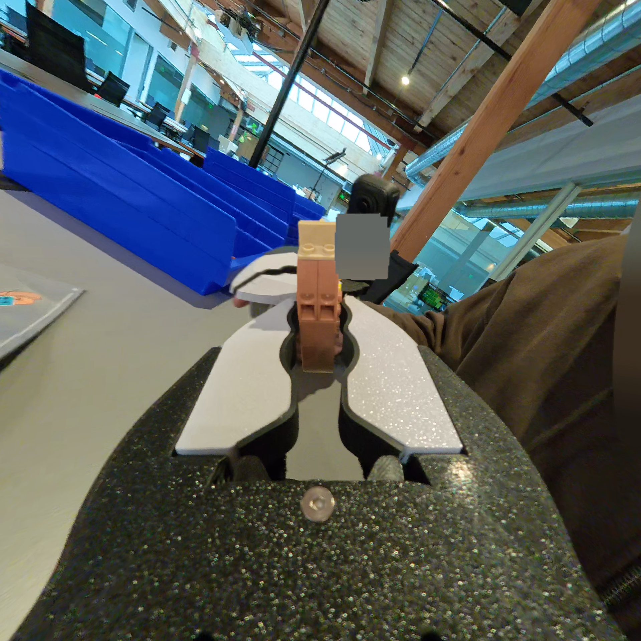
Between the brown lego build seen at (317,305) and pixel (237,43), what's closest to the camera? brown lego build seen at (317,305)
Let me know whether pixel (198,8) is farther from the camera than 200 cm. Yes
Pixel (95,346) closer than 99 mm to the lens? No
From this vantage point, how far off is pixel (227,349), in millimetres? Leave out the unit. 93
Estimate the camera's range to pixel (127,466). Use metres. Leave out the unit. 0.060
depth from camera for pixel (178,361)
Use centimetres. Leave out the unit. 21.6
